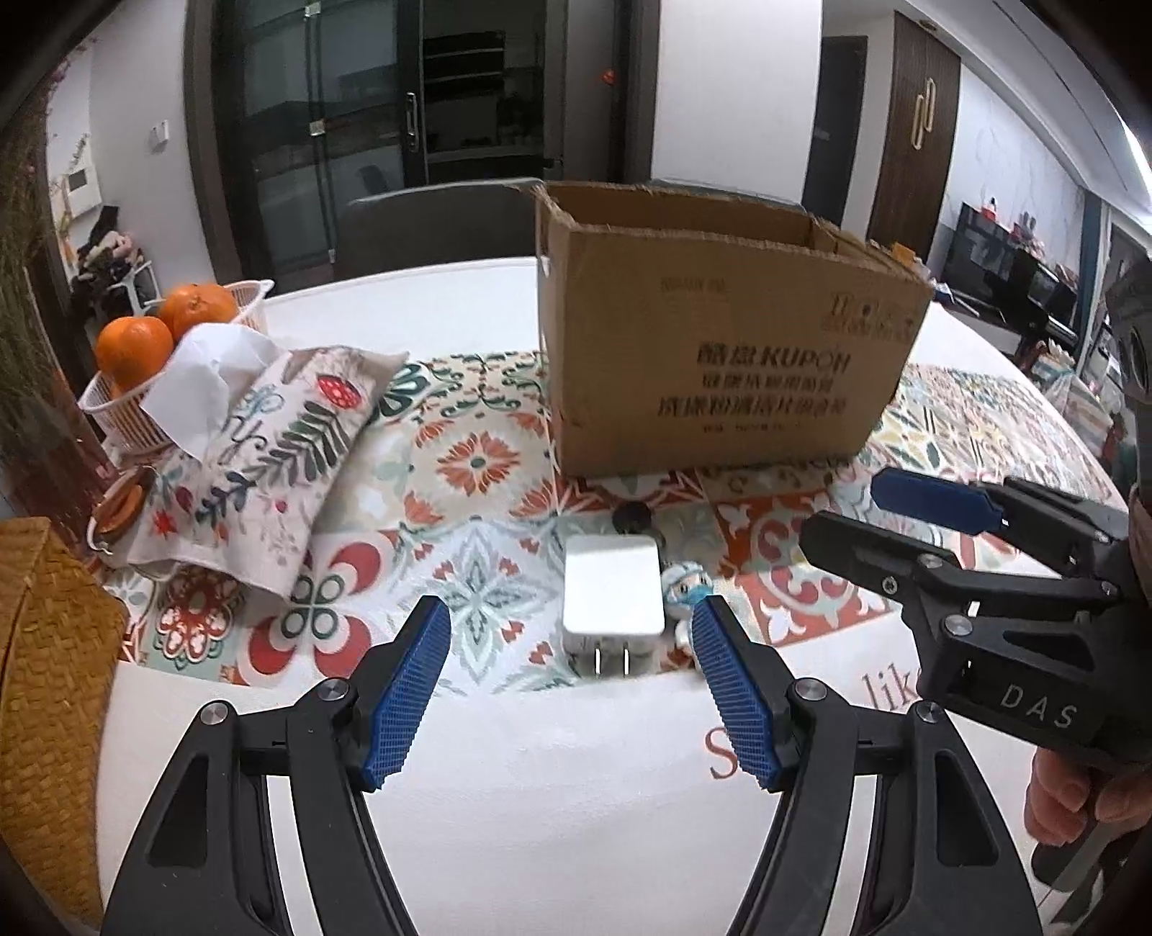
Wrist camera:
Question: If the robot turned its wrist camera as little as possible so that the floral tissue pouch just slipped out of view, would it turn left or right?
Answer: Right.

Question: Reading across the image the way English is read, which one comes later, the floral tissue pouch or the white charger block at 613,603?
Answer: The white charger block.

